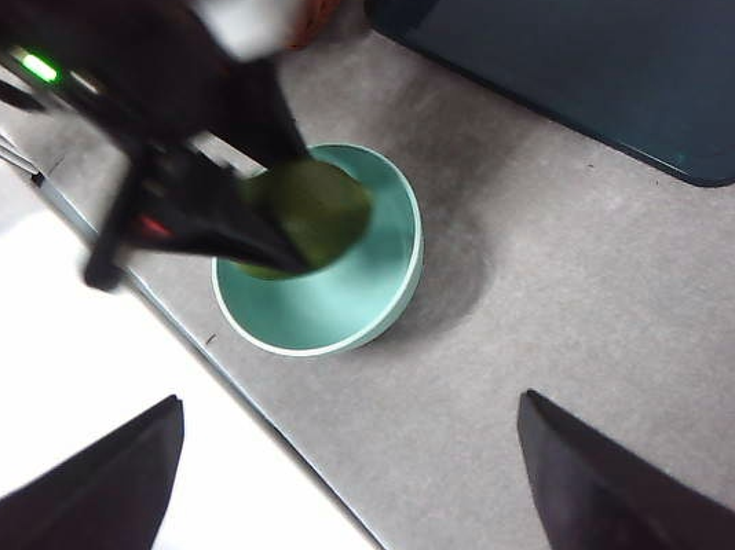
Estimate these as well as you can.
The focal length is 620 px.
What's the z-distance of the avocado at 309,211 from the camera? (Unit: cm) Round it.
Maybe 27 cm.
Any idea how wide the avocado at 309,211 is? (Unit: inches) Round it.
I'd say 2 in.
